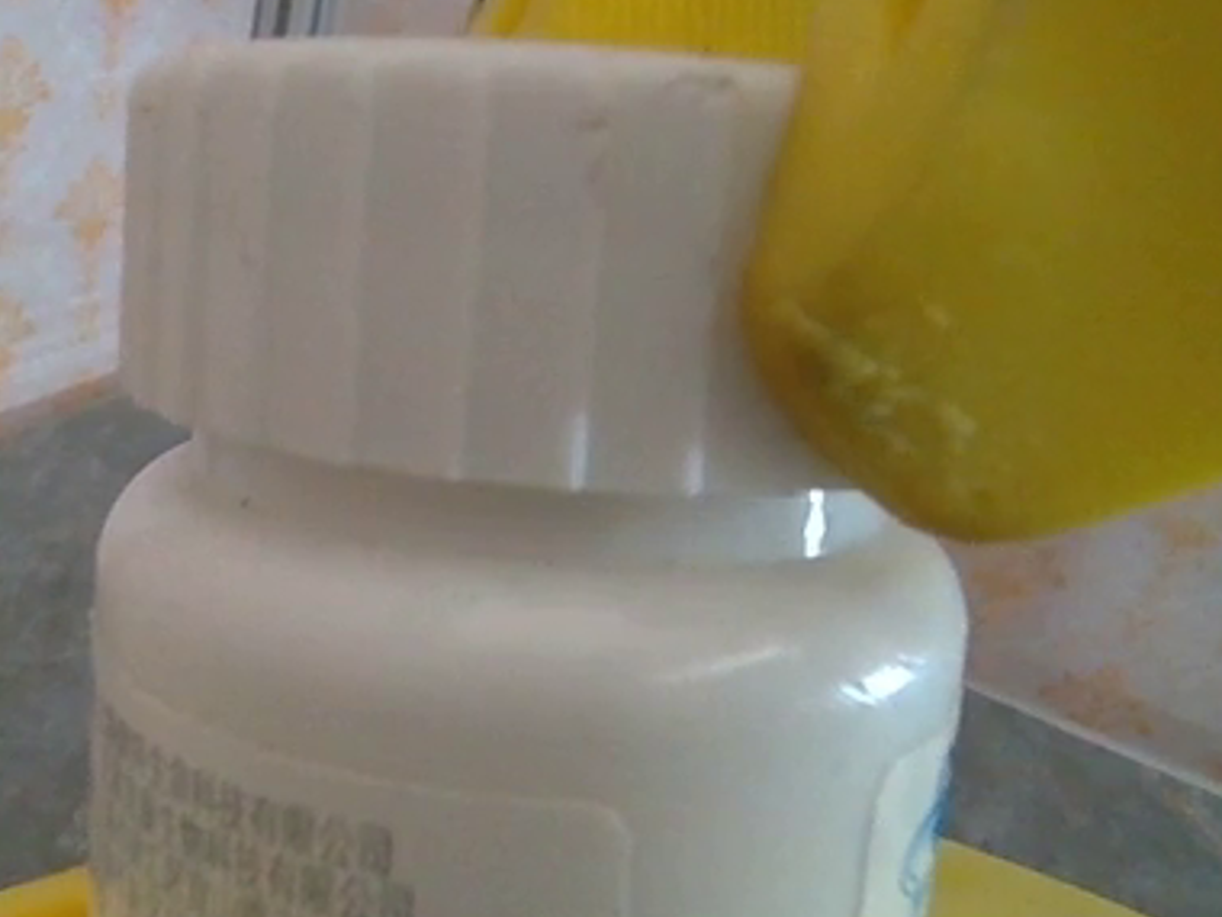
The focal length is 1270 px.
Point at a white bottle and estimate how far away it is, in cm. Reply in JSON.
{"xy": [487, 780], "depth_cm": 5.0}
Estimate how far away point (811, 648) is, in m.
0.053
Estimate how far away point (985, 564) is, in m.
0.681
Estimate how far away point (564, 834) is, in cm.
5.0
